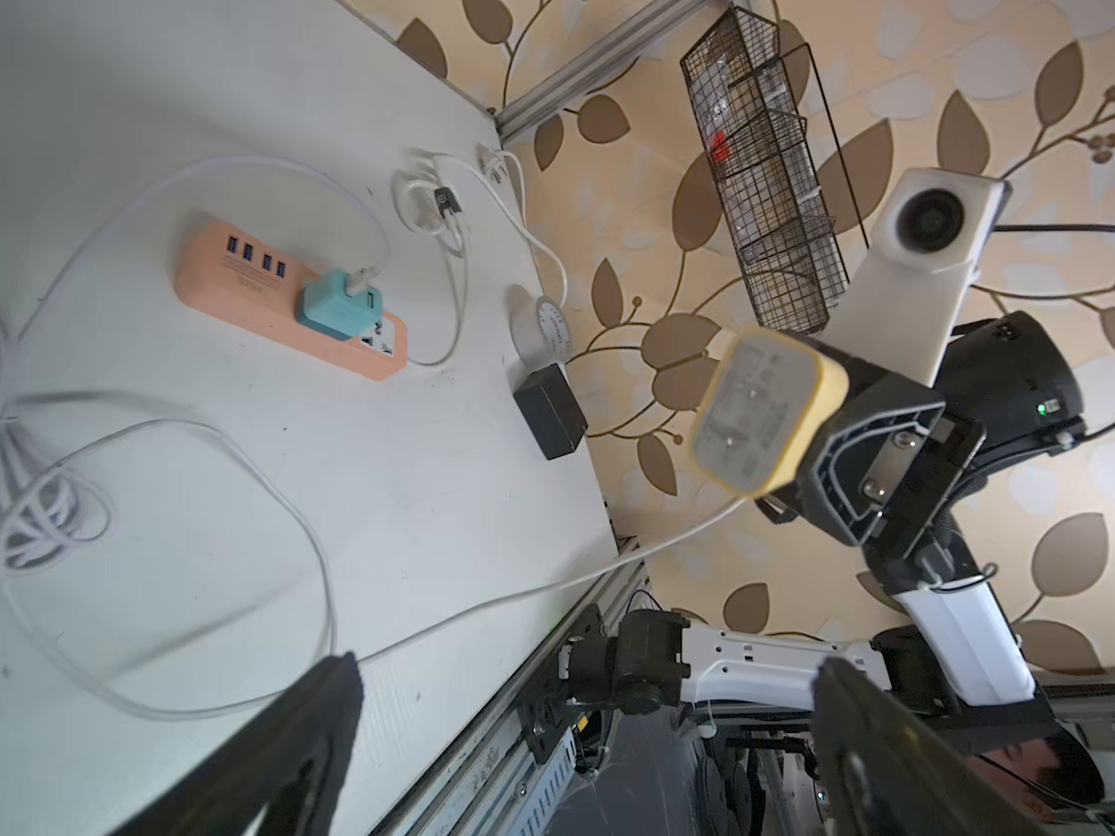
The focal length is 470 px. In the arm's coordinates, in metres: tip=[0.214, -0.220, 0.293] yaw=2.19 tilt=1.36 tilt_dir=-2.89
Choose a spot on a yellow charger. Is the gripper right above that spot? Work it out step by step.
Yellow charger: pixel (775, 393)
Going straight down, the gripper lands at: (36, 754)
Error right in the picture ≈ 0.036 m
Error up in the picture ≈ 0.078 m
Picture right, in the arm's axes = (cos(yaw), sin(yaw)) = (cos(2.19), sin(2.19)) = (-0.580, 0.814)
Picture up, in the arm's axes = (-sin(yaw), cos(yaw)) = (-0.814, -0.580)
Move = error right × picture right + error up × picture up = 0.036 × (-0.580, 0.814) + 0.078 × (-0.814, -0.580) = (-0.084, -0.016) m
New position = tip + move = (0.214, -0.220) + (-0.084, -0.016) = (0.130, -0.236) m
Distance to move = √((-0.084)² + (-0.016)²) = 0.086 m
Lined up (within 0.02 m)? 0.086 ≥ 0.02, so no
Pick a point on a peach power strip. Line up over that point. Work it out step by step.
Peach power strip: pixel (241, 280)
Going straight down, the gripper lands at: (36, 754)
Error right in the picture ≈ -0.045 m, after correcting for the viewing angle (in raw pixels, the point is right of the landing spot)
Error up in the picture ≈ 0.236 m
Picture right, in the arm's axes = (cos(yaw), sin(yaw)) = (cos(2.19), sin(2.19)) = (-0.580, 0.814)
Picture up, in the arm's axes = (-sin(yaw), cos(yaw)) = (-0.814, -0.580)
Move = error right × picture right + error up × picture up = -0.045 × (-0.580, 0.814) + 0.236 × (-0.814, -0.580) = (-0.166, -0.174) m
New position = tip + move = (0.214, -0.220) + (-0.166, -0.174) = (0.048, -0.394) m
Distance to move = √((-0.166)² + (-0.174)²) = 0.240 m
Already lined up (within 0.02 m)? 0.240 ≥ 0.02, so no
